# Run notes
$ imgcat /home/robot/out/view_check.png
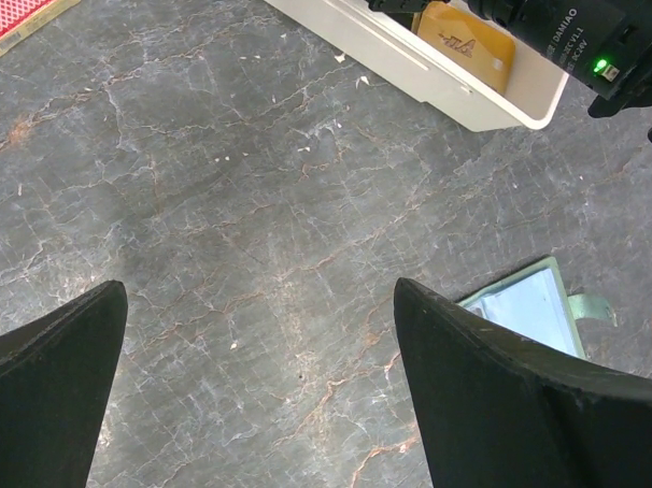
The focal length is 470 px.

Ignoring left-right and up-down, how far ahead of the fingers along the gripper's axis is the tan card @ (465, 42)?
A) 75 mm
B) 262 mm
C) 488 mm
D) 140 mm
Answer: B
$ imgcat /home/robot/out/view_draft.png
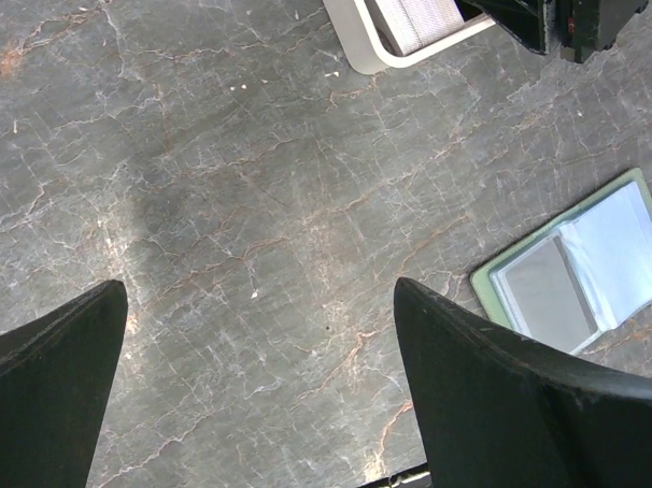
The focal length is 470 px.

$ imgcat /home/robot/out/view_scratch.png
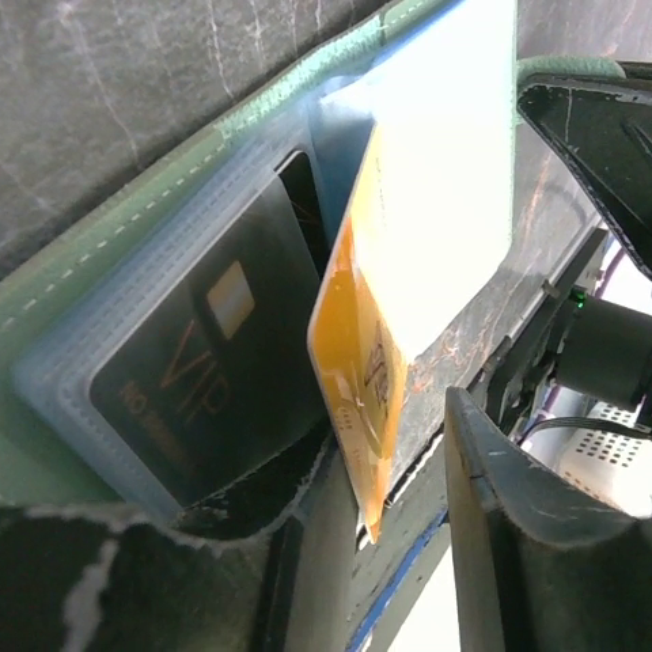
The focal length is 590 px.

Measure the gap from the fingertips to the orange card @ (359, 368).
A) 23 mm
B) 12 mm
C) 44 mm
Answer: C
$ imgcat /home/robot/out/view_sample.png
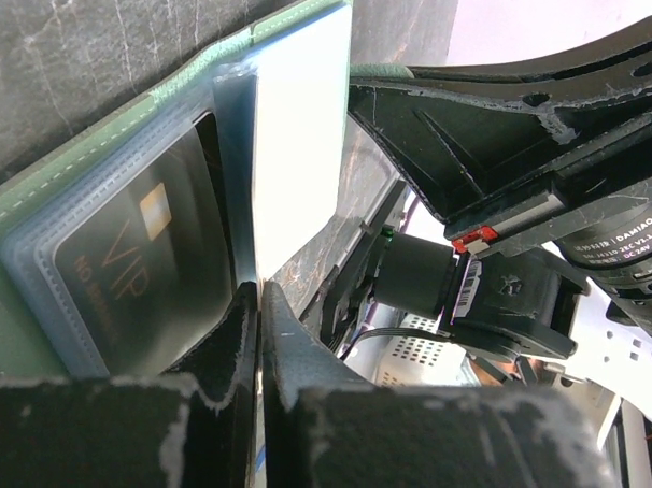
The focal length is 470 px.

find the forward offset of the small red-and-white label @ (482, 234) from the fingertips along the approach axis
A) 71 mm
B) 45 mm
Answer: B
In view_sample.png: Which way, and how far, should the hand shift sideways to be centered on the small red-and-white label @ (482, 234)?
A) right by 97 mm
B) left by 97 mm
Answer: A
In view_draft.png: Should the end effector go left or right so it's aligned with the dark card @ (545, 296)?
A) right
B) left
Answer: A
